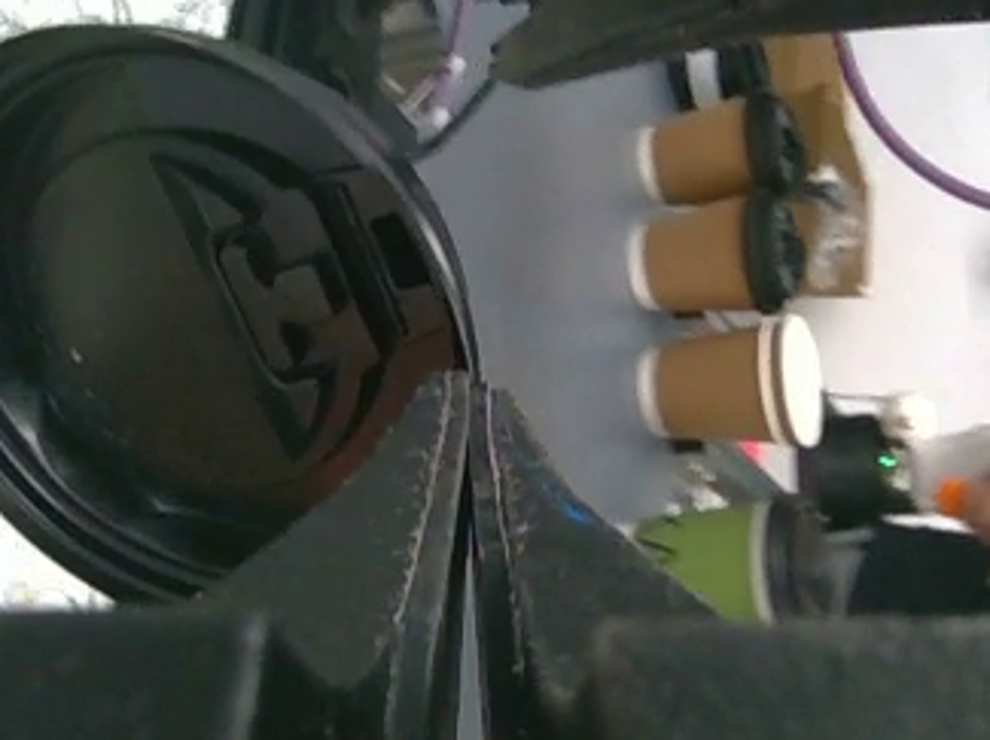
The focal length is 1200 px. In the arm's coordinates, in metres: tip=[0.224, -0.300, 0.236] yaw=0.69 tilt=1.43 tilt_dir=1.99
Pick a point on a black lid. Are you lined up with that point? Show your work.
Black lid: at (175, 278)
Where the gripper would land if lowered vertically: (52, 463)
Offset right in the picture ≈ -0.005 m (measured in the arm's xy plane; from this camera angle, the point appears right of the landing spot)
Offset up in the picture ≈ 0.024 m
Picture right, in the arm's axes = (cos(yaw), sin(yaw)) = (cos(0.69), sin(0.69)) = (0.771, 0.637)
Picture up, in the arm's axes = (-sin(yaw), cos(yaw)) = (-0.637, 0.771)
Move = offset right · picture right + offset up · picture up = -0.005 · (0.771, 0.637) + 0.024 · (-0.637, 0.771) = (-0.019, 0.015) m
Target = tip + move = (0.224, -0.300) + (-0.019, 0.015) = (0.205, -0.285) m
Distance to move = √((-0.019)² + 0.015²) = 0.024 m
Lined up (within 0.02 m)? 0.024 ≥ 0.02, so no
